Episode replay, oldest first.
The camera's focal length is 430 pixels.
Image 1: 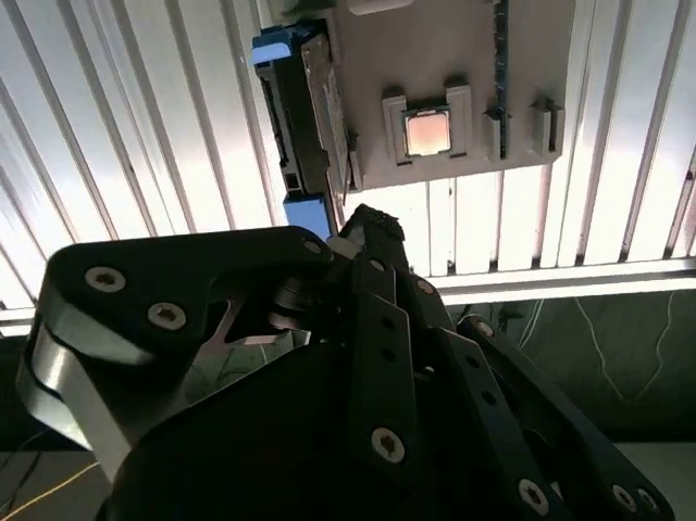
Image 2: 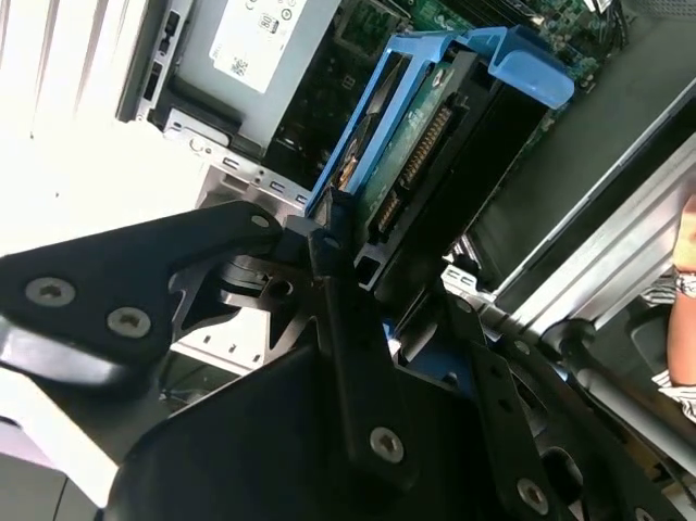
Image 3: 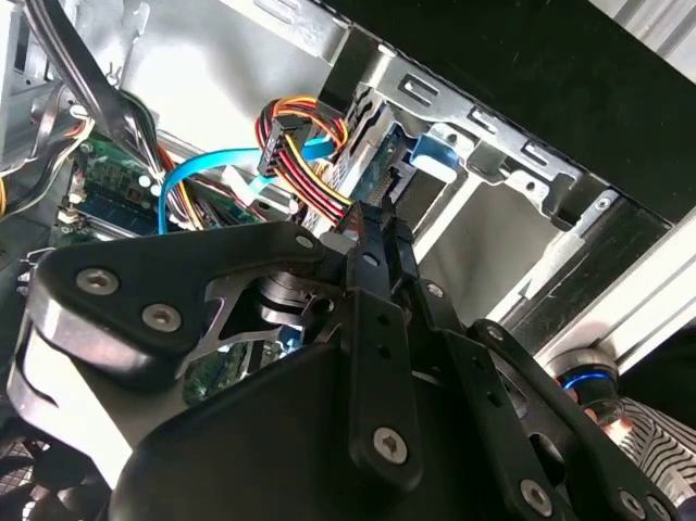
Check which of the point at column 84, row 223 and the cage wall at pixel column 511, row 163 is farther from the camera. The point at column 84, row 223.
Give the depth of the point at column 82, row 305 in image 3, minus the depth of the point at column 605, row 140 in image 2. -28.5cm.
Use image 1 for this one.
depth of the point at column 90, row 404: 6.7cm.
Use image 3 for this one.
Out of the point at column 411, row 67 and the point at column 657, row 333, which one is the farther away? The point at column 657, row 333.
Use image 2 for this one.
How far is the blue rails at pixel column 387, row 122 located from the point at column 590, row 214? 25.5cm.
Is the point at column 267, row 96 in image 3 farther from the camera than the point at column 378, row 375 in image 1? Yes.
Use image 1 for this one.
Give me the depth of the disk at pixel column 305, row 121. 19.6cm.
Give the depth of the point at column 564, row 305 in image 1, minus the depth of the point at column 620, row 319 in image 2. 74.3cm.
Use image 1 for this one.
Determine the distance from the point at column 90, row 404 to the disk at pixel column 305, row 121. 15.6cm.
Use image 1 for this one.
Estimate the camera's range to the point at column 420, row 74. 31.9cm.
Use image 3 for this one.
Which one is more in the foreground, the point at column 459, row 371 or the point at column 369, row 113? The point at column 459, row 371.
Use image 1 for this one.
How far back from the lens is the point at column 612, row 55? 31.4cm.
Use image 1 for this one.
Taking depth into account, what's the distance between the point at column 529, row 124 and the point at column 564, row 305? 129.5cm.
